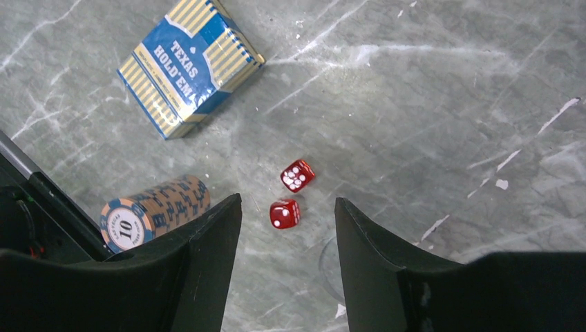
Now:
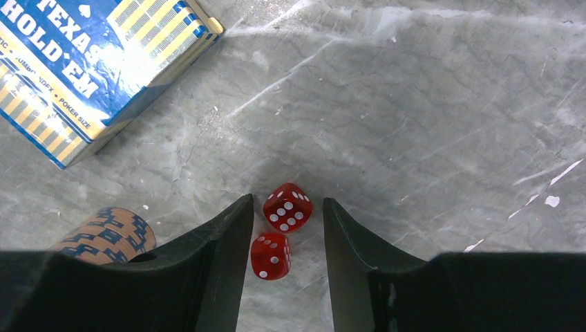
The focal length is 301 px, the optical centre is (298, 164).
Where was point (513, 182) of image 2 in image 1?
[467, 167]
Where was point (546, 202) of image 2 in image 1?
[497, 184]
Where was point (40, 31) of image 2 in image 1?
[169, 61]
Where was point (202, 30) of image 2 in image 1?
[251, 58]
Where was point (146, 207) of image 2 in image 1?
[207, 176]
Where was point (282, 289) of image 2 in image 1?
[293, 248]
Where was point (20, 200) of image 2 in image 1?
[135, 168]
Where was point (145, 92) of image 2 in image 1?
[215, 94]
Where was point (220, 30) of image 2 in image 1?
[262, 61]
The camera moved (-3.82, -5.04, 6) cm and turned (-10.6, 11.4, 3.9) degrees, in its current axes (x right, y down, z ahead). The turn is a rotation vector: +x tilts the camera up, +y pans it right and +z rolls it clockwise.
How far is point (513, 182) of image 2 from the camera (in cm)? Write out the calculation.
Match in image 1: (467, 167)
Lens distortion: small
Without the rotation = (467, 167) rotated by (10.6, -11.4, -3.9) degrees = (395, 104)
Shift in x = 395 - 513 = -118 px
Pixels from centre = 395 - 298 = 97 px
Depth = (focal length * move right - pixels from centre * move ahead) / shift = (301 * (-3.82) - 97 * 6) / (-118) = (-1149.82 - 582) / (-118) = -1731.82 / (-118) = 14.7 cm
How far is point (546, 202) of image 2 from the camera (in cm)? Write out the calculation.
Match in image 1: (497, 184)
Lens distortion: small
Without the rotation = (497, 184) rotated by (10.6, -11.4, -3.9) degrees = (420, 118)
Shift in x = 420 - 546 = -126 px
Pixels from centre = 420 - 298 = 122 px
Depth = (focal length * move right - pixels from centre * move ahead) / shift = (301 * (-3.82) - 122 * 6) / (-126) = (-1149.82 - 732) / (-126) = -1881.82 / (-126) = 14.9 cm
